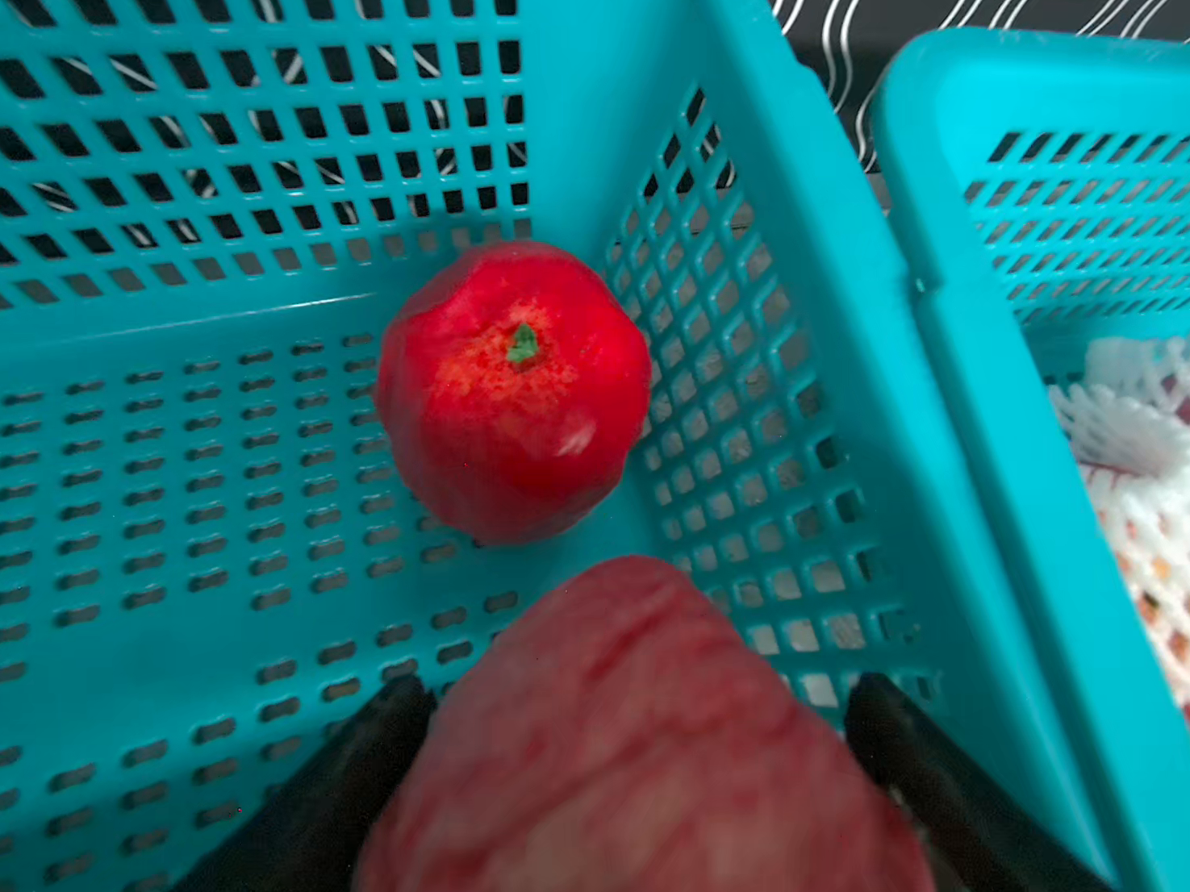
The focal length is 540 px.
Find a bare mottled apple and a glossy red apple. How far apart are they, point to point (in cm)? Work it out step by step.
Bare mottled apple: at (636, 773), depth ~ 6.5 cm
Glossy red apple: at (511, 390), depth ~ 11.7 cm
Difference across the image ~ 5.2 cm
Depth difference = 11.7 - 6.5 = 5.2 cm
Total distance = sqrt(difference across the image**2 + depth difference**2) = sqrt(5.2**2 + 5.2**2) = 7.4 cm
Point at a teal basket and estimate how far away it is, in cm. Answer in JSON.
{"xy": [132, 447], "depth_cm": 15.7}
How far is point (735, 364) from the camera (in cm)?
12.9
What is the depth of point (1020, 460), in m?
0.084
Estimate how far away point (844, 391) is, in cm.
10.0
